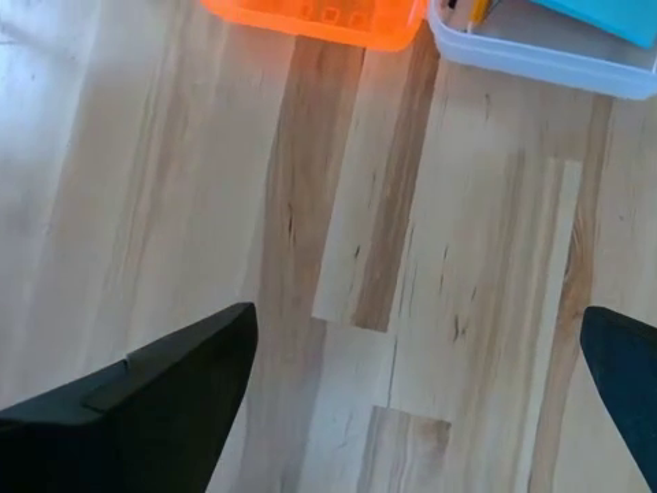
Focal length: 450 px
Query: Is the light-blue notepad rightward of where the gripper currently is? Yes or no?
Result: yes
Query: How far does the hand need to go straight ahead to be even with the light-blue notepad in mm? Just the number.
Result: 162
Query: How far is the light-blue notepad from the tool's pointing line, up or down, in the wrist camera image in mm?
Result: 91 up
